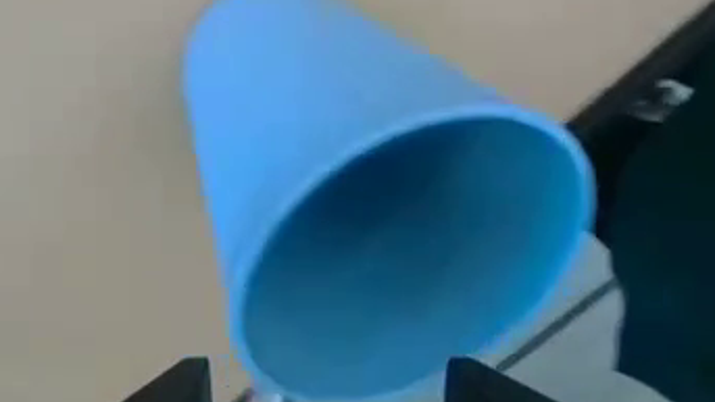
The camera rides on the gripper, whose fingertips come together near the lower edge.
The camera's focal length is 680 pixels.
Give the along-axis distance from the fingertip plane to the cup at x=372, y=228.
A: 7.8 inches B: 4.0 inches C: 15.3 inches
B
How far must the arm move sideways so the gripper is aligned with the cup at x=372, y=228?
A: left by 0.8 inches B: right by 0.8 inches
B
